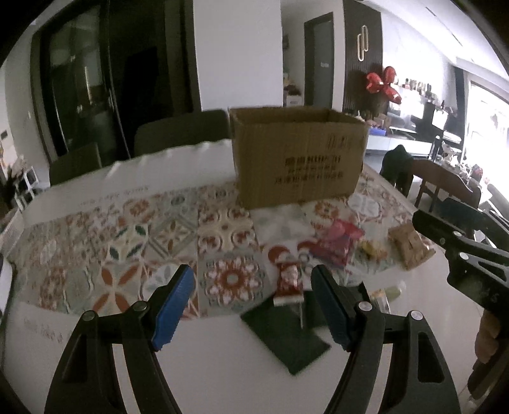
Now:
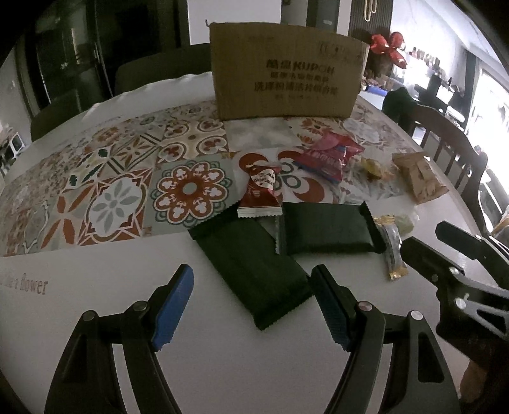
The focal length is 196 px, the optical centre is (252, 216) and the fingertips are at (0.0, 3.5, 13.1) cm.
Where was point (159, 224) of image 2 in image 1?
[212, 308]
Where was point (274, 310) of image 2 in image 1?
[302, 363]
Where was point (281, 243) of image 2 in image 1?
[304, 321]
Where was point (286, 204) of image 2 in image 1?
[306, 292]
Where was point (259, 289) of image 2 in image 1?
[291, 351]
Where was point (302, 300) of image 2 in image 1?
[319, 356]
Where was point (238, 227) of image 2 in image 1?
[274, 311]
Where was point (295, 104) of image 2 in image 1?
[308, 191]
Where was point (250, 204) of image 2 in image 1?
[282, 295]
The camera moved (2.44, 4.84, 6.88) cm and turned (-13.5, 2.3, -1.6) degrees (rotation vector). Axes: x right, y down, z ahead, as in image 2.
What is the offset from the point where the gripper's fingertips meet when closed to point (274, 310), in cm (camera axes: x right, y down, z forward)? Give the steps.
Match in image 1: (302, 363)
Lens distortion: too large to triangulate
Depth ≈ 11.4 cm
Right of the camera ≈ 1.4 cm
Down from the camera ≈ 5.9 cm
Offset = (right, down, depth) - fingertips = (1.4, 5.9, 11.4) - (0.0, 3.5, 13.1) = (1.4, 2.4, -1.7) cm
Between the fingers? no
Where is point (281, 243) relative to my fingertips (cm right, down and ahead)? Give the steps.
Match in image 1: (304, 321)
Lens distortion: too large to triangulate
Depth ≈ 13.9 cm
Right of the camera = (x - centre x) · depth / focal length = (281 - 252) · 13.9 / 196 = 2.1 cm
Down from the camera = (y - centre y) · depth / focal length = (243 - 216) · 13.9 / 196 = 1.9 cm
Offset = (right, down, depth) - fingertips = (2.1, 1.9, 13.9) - (0.0, 3.5, 13.1) = (2.1, -1.6, 0.8) cm
Between the fingers? maybe
